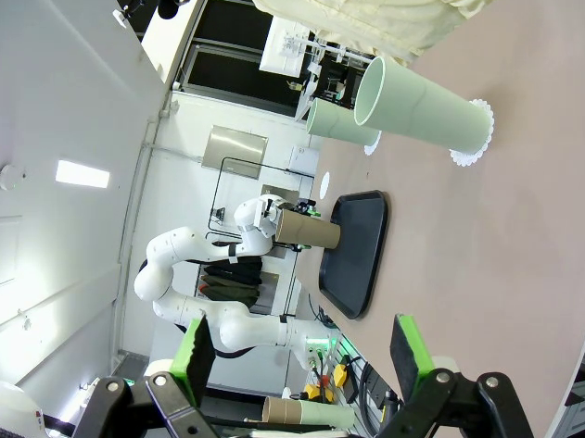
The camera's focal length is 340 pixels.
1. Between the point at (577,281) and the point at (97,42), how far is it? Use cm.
300.7
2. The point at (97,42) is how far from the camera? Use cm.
210.7
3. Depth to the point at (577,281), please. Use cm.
20.5
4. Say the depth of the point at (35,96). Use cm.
160.0
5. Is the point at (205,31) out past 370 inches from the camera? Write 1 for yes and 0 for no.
0
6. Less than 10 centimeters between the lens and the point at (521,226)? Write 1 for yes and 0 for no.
0
